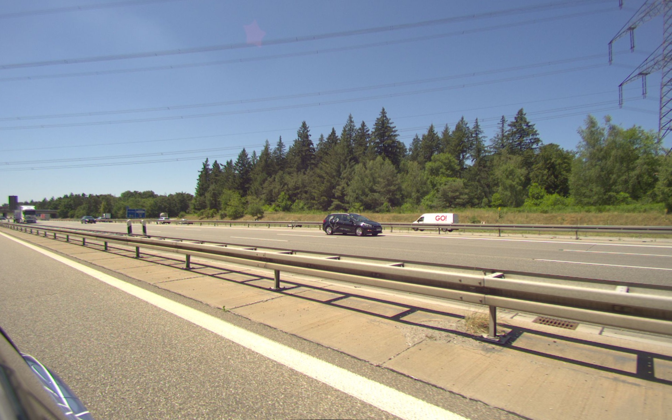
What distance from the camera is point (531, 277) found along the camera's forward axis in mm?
7765

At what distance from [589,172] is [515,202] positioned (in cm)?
1253

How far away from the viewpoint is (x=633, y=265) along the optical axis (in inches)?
363

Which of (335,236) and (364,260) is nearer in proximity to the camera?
(364,260)

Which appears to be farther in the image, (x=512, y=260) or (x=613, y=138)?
(x=613, y=138)

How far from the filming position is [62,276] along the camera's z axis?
8670 millimetres

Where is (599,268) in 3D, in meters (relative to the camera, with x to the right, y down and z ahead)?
(6.77, 1.46, 8.83)

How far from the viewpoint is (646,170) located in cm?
4936

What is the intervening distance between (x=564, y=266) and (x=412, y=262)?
3944 millimetres

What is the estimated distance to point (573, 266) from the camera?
905 cm

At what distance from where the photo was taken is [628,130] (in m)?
52.6

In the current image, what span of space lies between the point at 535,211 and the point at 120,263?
5755 cm

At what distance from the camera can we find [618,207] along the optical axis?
48204 millimetres

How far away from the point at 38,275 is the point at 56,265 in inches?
79.4

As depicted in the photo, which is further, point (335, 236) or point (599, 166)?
point (599, 166)

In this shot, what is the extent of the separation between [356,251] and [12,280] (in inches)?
392

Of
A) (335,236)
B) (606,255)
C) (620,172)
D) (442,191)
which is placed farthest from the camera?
(442,191)

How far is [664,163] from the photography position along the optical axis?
5107cm

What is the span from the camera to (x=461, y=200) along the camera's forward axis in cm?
7018

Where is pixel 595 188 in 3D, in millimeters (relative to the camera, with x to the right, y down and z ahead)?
(40032, -2960, 52774)

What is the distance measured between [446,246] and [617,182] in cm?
5373

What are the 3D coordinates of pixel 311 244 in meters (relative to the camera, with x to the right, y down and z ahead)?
(-0.96, 1.68, 17.10)

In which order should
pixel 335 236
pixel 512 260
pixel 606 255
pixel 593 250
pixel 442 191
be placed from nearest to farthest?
pixel 512 260
pixel 606 255
pixel 593 250
pixel 335 236
pixel 442 191
